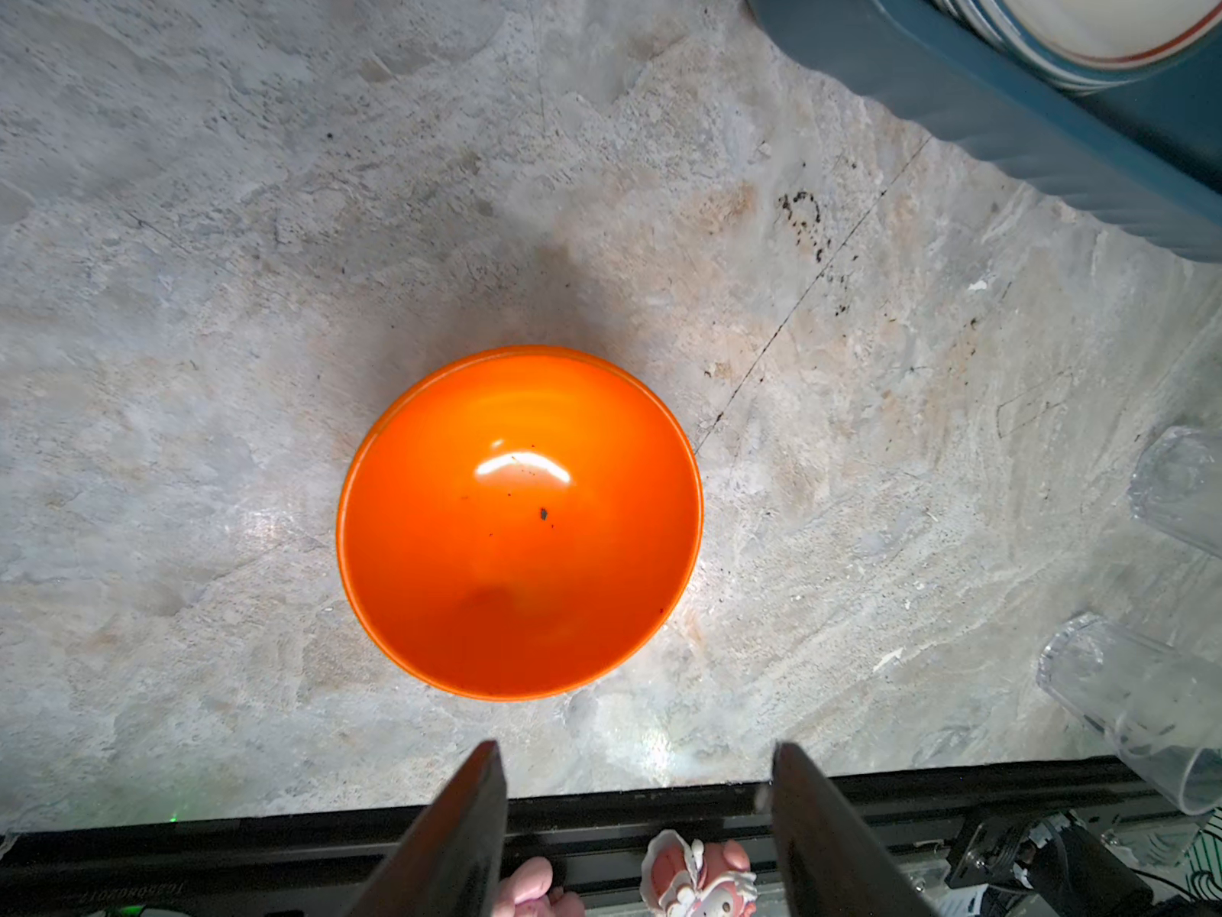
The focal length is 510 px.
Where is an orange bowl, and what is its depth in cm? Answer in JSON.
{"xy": [522, 507], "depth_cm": 20.9}
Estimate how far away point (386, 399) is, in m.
0.189
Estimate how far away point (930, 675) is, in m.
0.336
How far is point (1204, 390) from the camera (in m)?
0.334
